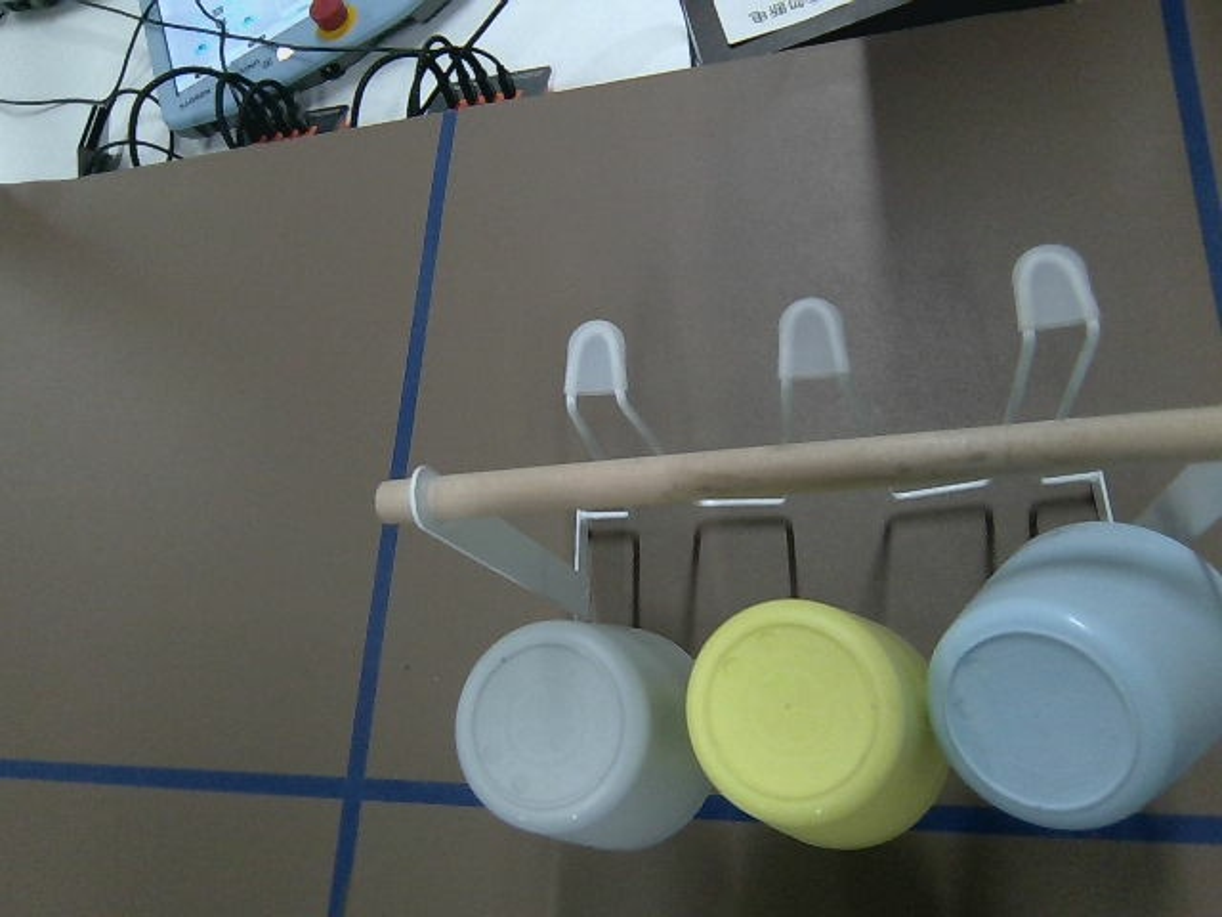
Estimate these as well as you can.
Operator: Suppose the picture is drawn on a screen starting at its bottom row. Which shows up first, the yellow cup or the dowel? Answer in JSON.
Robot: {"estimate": "the yellow cup"}
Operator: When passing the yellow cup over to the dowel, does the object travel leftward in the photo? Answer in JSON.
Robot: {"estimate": "no"}
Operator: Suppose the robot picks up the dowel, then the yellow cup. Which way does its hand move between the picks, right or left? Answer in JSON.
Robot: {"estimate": "left"}
